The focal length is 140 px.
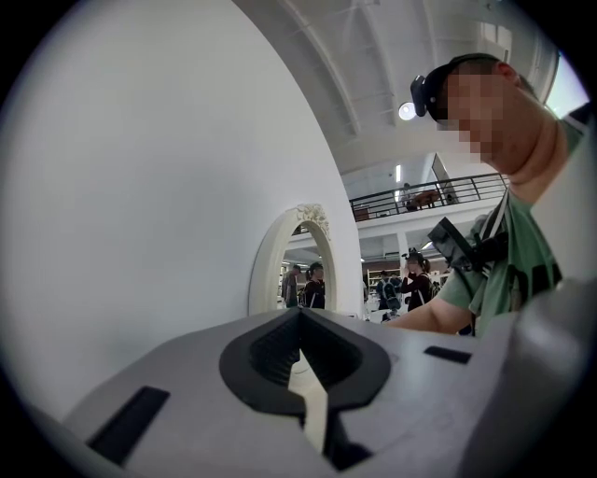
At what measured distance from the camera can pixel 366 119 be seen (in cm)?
351.2

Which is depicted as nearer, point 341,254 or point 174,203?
point 174,203

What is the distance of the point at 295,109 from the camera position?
2.469 ft

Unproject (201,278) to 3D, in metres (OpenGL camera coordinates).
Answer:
(-0.177, -0.075, -0.220)

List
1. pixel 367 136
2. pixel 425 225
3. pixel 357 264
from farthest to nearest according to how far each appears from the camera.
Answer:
1. pixel 367 136
2. pixel 425 225
3. pixel 357 264

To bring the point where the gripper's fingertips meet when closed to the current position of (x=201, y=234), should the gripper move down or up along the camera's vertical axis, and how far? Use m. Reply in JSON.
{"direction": "up", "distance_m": 0.058}

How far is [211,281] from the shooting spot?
9.29 inches

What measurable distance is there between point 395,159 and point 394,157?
0.342ft

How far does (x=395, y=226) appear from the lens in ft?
10.68

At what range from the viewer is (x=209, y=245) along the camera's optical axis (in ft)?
0.80

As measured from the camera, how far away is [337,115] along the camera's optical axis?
3.56 metres

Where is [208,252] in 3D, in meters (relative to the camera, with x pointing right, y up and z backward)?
(-0.172, -0.029, -0.241)

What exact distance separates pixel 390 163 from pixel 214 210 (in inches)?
249.98

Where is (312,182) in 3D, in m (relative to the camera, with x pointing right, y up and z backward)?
(0.073, 0.305, -0.752)

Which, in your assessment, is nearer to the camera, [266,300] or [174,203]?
[174,203]

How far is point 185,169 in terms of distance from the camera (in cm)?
21.1

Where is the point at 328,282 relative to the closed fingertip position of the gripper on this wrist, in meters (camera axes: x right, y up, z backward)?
(0.144, -0.177, -0.583)

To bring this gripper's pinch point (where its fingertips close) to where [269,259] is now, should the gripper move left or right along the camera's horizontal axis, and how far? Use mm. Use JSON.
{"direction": "left", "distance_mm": 78}

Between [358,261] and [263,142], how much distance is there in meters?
1.73

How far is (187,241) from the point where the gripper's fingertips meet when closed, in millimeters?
231

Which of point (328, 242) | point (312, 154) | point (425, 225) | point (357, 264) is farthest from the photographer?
point (425, 225)

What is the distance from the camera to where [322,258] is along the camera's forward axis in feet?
2.30

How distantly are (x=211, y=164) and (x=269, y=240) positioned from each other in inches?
8.88

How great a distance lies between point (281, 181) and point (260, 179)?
0.11 meters

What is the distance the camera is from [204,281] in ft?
0.74

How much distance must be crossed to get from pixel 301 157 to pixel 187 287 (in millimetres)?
742

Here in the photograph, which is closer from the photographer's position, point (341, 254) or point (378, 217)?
point (341, 254)
